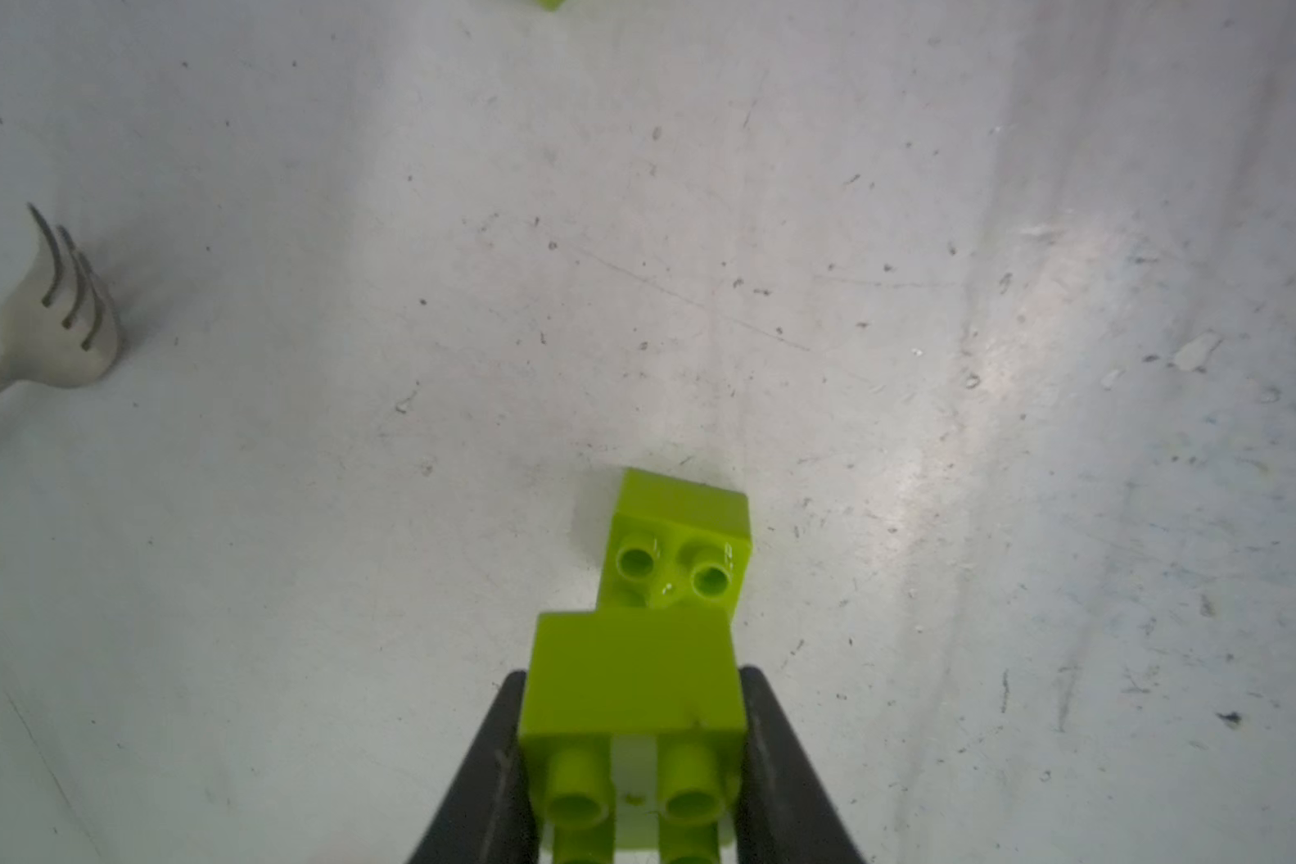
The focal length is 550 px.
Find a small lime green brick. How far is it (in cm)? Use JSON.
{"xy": [679, 547], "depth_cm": 11.3}
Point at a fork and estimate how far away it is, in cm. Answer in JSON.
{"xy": [57, 311], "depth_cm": 12.9}
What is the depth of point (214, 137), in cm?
11.3
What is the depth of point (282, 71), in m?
0.108
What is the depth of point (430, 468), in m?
0.134
